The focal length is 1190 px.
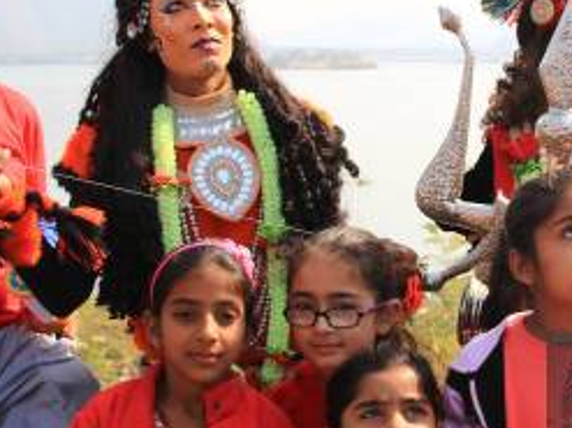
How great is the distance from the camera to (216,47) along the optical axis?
306 cm

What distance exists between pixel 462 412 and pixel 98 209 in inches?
45.2

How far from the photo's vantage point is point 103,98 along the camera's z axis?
3.23m

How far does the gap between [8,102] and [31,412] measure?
81cm

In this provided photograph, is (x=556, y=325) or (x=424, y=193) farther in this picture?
(x=424, y=193)

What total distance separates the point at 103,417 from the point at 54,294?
51 centimetres

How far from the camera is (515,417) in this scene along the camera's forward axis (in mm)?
2322

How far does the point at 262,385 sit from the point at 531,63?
1.13m

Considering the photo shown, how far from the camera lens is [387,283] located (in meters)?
2.58

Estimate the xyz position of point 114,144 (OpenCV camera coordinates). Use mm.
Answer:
(-436, -178, 3121)

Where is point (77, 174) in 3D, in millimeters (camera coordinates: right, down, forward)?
(-527, -99, 3107)

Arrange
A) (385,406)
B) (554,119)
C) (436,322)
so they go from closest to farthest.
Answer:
(385,406) → (554,119) → (436,322)

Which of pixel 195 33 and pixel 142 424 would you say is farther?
pixel 195 33

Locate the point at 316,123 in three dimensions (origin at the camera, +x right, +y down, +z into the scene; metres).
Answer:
(0.08, -0.25, 3.25)

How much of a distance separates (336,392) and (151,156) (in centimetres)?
101

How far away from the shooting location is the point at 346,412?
2.28m

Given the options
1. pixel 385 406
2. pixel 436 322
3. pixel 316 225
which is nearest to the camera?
pixel 385 406

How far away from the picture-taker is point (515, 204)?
94.8 inches

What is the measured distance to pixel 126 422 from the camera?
2462mm

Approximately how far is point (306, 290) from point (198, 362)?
0.28 meters

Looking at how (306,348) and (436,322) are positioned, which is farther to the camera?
(436,322)

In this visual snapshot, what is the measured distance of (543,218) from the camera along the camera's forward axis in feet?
7.65

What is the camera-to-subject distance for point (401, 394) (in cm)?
224
